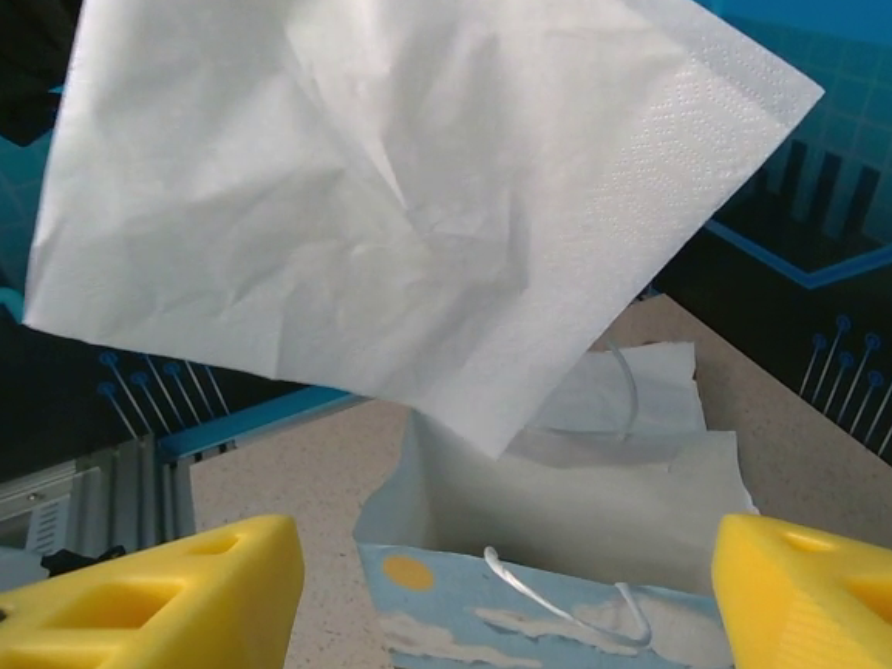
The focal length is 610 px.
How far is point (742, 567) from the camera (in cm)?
8.3
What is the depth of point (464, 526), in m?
0.480
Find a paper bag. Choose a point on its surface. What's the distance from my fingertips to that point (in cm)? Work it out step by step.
Where the fingertips would meet: pixel (505, 544), depth ≈ 9.3 cm
Paper bag: pixel (387, 170), depth ≈ 20.7 cm
Ahead = object depth - fingertip depth = 20.7 - 9.3 = 11.4 cm
Right of the fingertips ≈ -3.9 cm
Down from the fingertips ≈ -8.6 cm
Distance = √(ahead² + right² + down²) = √(11.4² + (-3.9)² + (-8.6)²) = 14.8 cm
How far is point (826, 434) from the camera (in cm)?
69.9
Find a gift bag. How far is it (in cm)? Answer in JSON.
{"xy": [572, 584], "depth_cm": 29.8}
